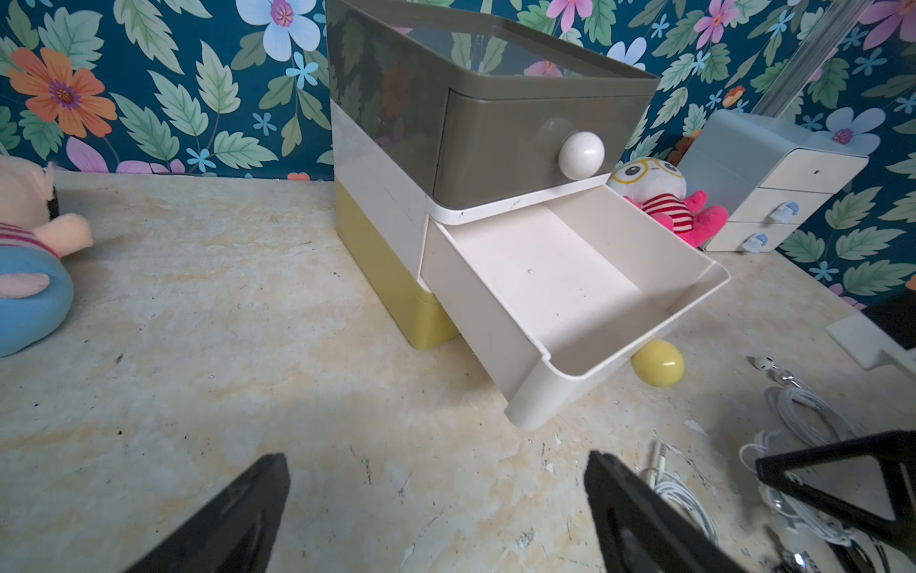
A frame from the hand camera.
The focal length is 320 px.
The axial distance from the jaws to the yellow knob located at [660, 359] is 9.1 centimeters.
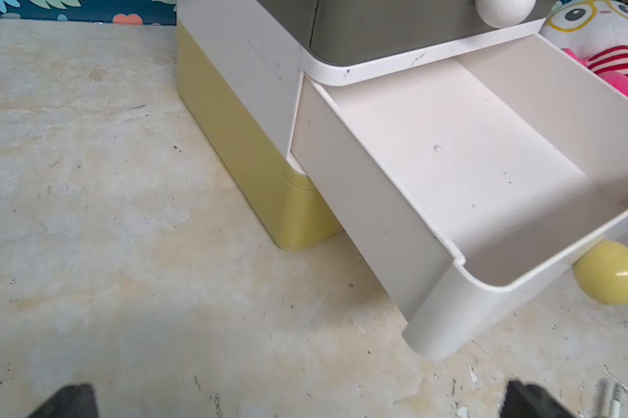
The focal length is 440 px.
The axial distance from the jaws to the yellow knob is 8.9 centimeters.
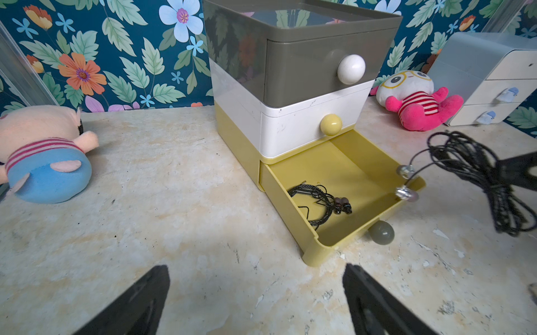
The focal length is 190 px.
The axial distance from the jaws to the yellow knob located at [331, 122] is 19.2 centimeters.
